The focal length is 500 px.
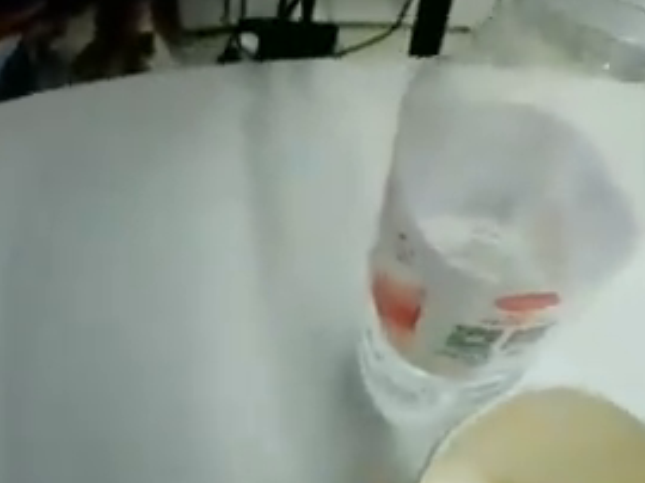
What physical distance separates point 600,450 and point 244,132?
0.236 metres

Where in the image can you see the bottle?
(507, 211)

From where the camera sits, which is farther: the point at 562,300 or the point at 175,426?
the point at 175,426

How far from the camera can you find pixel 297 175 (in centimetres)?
25.9

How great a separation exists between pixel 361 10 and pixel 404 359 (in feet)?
6.098

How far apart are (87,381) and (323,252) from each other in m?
0.120

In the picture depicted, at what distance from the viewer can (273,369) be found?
197 mm

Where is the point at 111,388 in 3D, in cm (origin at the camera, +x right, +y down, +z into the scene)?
(-8.9, 5.7, 18.9)

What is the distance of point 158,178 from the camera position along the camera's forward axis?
0.841 feet

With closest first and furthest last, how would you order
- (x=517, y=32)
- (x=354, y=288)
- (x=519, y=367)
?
1. (x=517, y=32)
2. (x=519, y=367)
3. (x=354, y=288)

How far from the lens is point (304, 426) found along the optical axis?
18.3 centimetres

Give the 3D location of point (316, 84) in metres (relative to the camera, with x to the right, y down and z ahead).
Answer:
(-0.006, -0.097, 0.307)

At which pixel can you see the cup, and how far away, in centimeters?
[588,462], 10.4 centimeters

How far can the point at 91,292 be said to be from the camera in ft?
0.706

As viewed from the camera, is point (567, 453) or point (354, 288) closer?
point (567, 453)

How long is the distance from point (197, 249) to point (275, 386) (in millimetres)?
75

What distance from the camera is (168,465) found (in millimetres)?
172

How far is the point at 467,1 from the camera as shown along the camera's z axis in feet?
5.135

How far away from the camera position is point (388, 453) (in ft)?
0.582
